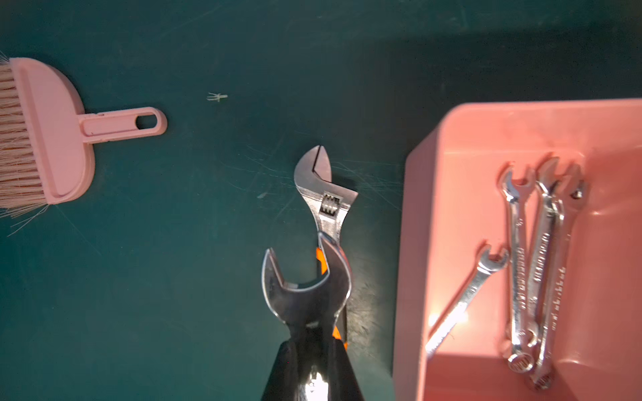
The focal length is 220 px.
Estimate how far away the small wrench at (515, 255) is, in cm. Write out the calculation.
Actual size ~ 16.1 cm
Edges: (514, 371), (516, 184)
Size in pixels = sqrt((516 - 514)**2 + (371 - 184)**2) = 187 px
Depth = focal length * actual size / size in pixels = 220 * 16.1 / 187 = 18.9 cm
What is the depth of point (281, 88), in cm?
19.1
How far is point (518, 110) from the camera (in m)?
0.108
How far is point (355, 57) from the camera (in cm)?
18.2
